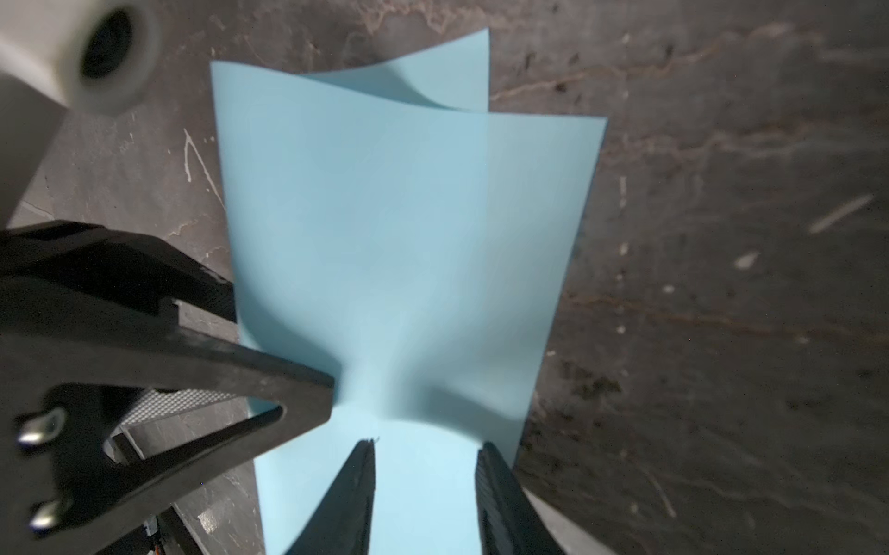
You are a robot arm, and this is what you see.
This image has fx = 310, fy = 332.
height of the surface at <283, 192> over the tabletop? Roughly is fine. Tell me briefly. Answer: The surface at <283, 192> is 2 centimetres above the tabletop.
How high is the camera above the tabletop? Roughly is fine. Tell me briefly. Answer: The camera is 8 centimetres above the tabletop.
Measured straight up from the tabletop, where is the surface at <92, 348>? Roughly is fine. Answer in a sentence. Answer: Relative to the tabletop, the height of the surface at <92, 348> is 7 centimetres.
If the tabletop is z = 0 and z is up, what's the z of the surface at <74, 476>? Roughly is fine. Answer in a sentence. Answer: Relative to the tabletop, the height of the surface at <74, 476> is 7 centimetres.
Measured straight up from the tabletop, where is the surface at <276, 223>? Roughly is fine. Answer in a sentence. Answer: Measured up from the tabletop, the surface at <276, 223> is at 2 centimetres.
